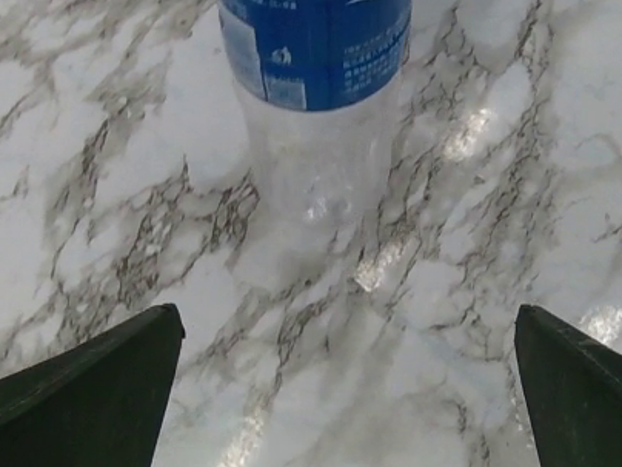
1. Please give distance of the spot at pixel (461, 8) from the spot at pixel (604, 406). In mm, please.
~344 millimetres
2. Please give distance of the spot at pixel (90, 296) from the spot at pixel (86, 196). In mm, please.
~59 millimetres
3. Please give distance of the spot at pixel (224, 392) from the spot at pixel (465, 319). In mm, please.
~139 millimetres
4. What's the range from the camera to the spot at pixel (86, 196)? In mm, please.
~362 millimetres
5. Compared to the spot at pixel (76, 364), how much farther from the lens is the spot at pixel (465, 319)? In mm, please.
~229 millimetres
6. depth from camera for the spot at pixel (604, 406)
In mm, please.
~94 millimetres
7. Of the spot at pixel (224, 392) and the spot at pixel (461, 8), which is a longer way from the camera?
the spot at pixel (461, 8)
